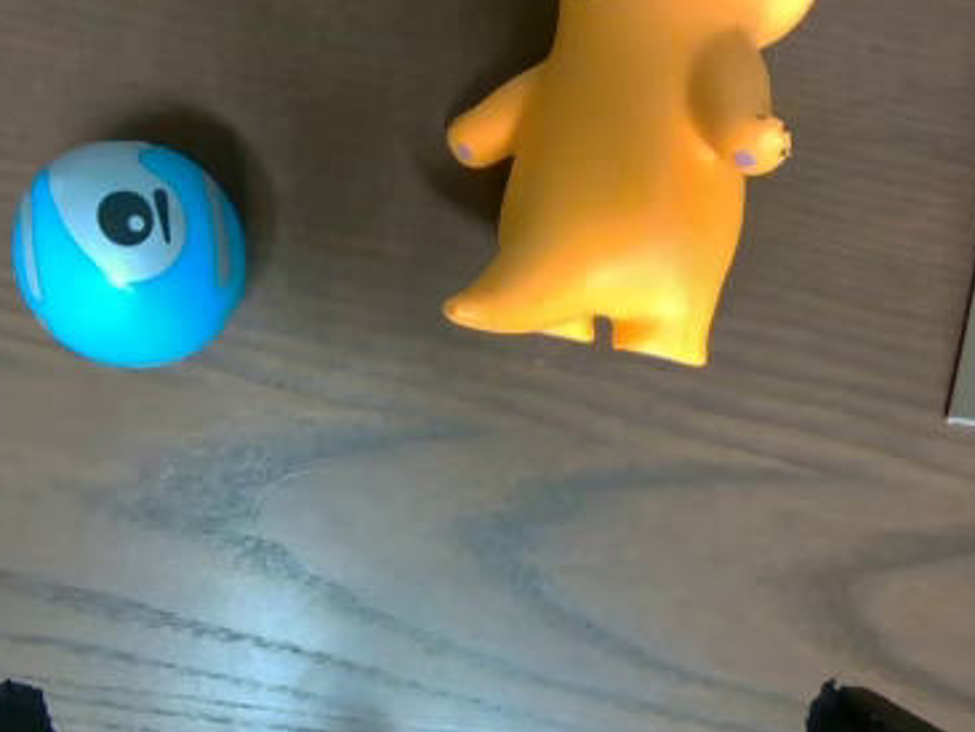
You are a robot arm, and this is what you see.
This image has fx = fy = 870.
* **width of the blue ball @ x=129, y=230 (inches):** 2
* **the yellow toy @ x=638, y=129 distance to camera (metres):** 0.20
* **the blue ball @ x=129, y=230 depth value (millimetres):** 204
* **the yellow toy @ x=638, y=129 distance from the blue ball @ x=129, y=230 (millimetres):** 123
